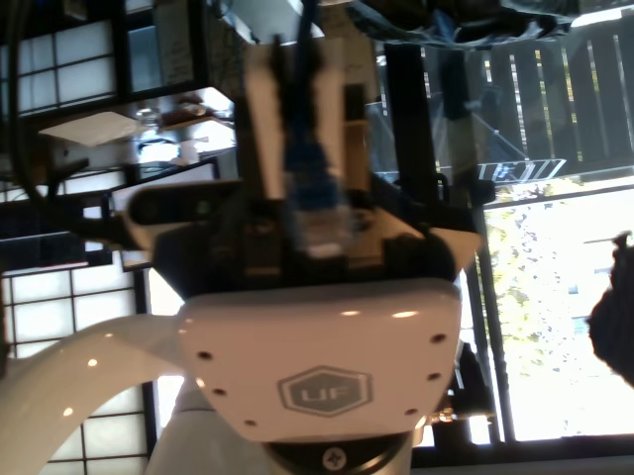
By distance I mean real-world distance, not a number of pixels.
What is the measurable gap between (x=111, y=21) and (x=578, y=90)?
2346 millimetres

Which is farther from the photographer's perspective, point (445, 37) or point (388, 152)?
point (388, 152)

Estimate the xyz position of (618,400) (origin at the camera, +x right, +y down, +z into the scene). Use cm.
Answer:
(132.5, 69.3, 265.2)

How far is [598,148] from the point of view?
3201mm

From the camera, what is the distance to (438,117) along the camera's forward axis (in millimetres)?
2695

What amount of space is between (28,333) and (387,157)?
1703mm

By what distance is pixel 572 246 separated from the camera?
305.6cm

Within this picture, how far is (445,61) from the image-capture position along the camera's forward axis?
102.48 inches

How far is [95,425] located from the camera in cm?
223.5

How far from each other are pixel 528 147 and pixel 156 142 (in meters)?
2.045

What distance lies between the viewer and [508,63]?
3.182 metres

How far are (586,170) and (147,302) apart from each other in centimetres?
232.7

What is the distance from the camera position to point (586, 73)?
3.232m

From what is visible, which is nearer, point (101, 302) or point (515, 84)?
point (101, 302)

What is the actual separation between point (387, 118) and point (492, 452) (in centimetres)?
134.1

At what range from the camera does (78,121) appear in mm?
1770

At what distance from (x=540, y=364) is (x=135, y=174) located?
1.888 meters

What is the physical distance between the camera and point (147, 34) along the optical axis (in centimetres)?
260.2

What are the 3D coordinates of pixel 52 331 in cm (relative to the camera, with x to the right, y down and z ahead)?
(-103.9, 35.6, 241.5)

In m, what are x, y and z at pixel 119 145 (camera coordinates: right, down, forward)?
(-0.653, -0.320, 2.030)
